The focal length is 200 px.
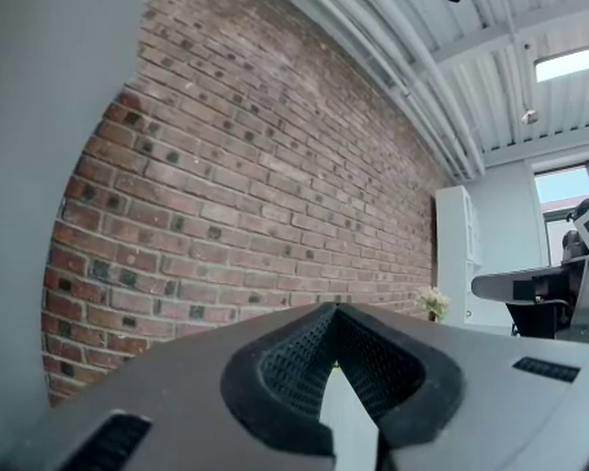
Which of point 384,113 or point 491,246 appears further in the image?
point 491,246

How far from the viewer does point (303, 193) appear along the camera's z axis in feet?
2.586

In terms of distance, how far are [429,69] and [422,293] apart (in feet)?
5.038

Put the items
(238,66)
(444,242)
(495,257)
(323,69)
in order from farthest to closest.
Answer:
1. (495,257)
2. (444,242)
3. (323,69)
4. (238,66)

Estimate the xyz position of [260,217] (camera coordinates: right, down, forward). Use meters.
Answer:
(-0.117, -0.059, 0.684)

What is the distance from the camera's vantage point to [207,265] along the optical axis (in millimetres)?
586

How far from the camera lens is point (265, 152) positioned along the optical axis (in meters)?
0.695

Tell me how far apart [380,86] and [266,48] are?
1.088 meters

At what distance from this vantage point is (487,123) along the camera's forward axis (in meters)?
1.517

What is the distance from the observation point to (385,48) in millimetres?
889

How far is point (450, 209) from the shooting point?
145.3cm

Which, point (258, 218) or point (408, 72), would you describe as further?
point (408, 72)

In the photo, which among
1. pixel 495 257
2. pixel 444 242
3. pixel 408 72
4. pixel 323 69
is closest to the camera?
pixel 323 69

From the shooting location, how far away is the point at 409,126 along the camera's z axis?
1.514m

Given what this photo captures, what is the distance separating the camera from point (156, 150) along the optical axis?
0.502 metres

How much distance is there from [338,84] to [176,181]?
1020mm

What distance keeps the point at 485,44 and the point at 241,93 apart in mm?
1872

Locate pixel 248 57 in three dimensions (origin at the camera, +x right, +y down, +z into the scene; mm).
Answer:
(-225, -716, 638)

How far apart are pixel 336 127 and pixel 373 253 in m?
0.706

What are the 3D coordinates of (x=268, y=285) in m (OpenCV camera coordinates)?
(-0.091, 0.169, 0.691)

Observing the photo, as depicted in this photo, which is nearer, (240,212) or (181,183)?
(181,183)

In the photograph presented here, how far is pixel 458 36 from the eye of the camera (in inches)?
30.96

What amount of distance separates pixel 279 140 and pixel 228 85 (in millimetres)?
286
